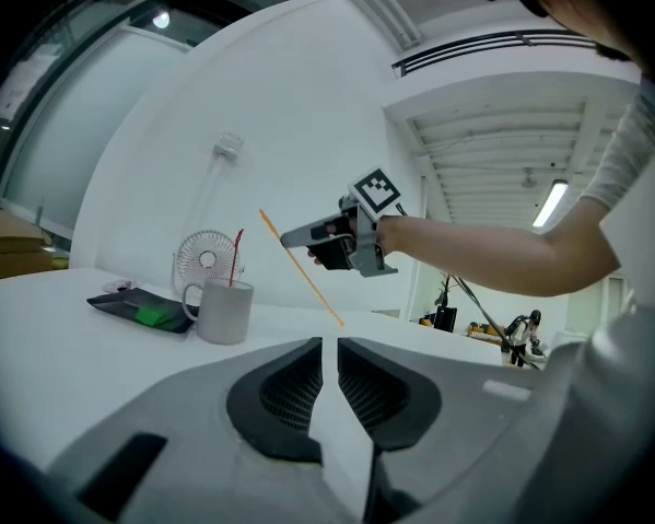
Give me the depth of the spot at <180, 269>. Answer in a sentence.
Judging by eye, the spot at <180, 269> is 29.6 centimeters from the camera.

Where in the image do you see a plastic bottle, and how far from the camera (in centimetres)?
I'd need a view that shows the plastic bottle, and this one doesn't.

